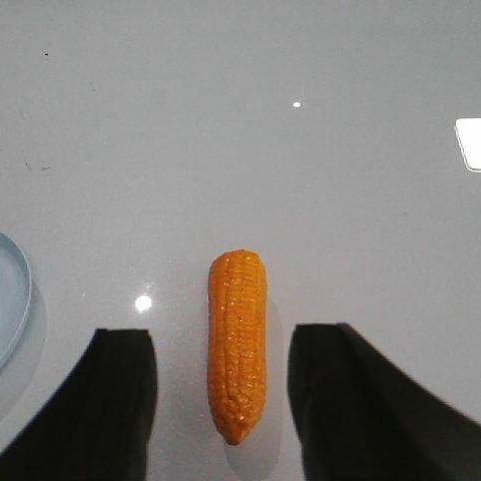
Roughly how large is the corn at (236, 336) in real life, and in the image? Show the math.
Actual size ≈ 13.4 cm
Endpoints: (236, 251), (236, 444)
Size in the image = 444 - 251 = 193 px
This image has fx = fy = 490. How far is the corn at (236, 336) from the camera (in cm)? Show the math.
Depth = focal length · actual size / size in the image = 490 · 13.4 / 193 = 34.0 cm
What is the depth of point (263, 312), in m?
0.346
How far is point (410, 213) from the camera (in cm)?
43.5
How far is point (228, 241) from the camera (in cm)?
43.1
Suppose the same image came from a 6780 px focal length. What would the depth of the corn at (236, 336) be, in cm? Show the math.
Depth = focal length · actual size / size in the image = 6780 · 13.4 / 193 = 470.7 cm
